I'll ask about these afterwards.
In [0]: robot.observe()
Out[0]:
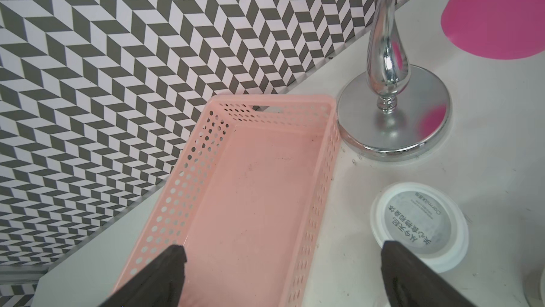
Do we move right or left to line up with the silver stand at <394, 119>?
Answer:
right
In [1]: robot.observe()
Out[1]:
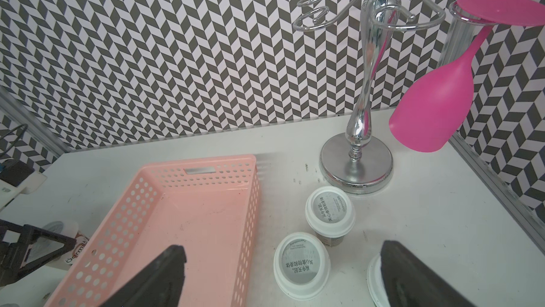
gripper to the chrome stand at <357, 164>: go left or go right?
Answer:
right
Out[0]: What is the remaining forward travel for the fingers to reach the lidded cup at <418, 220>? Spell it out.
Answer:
seven centimetres
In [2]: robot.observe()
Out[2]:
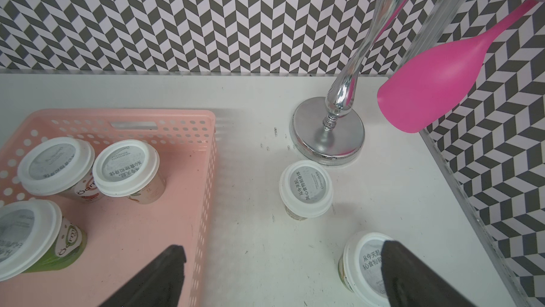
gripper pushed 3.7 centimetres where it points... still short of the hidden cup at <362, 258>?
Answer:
yep
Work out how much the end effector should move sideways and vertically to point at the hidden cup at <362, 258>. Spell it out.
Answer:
right ten centimetres; down thirteen centimetres
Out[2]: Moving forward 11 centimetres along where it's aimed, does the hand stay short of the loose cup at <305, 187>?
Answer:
yep
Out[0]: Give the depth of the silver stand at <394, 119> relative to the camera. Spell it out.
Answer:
twenty-eight centimetres
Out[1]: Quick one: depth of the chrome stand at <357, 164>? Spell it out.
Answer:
forty-one centimetres
